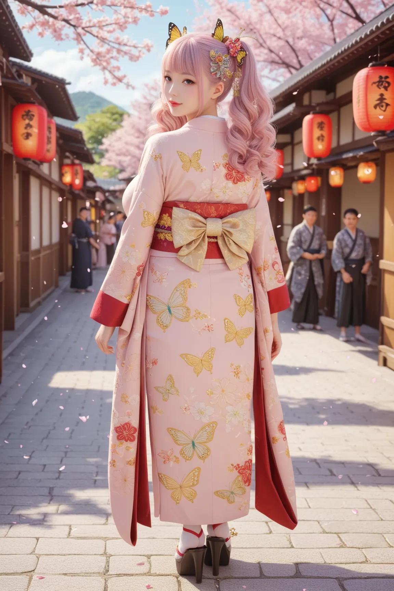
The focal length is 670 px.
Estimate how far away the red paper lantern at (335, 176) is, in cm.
1180.5
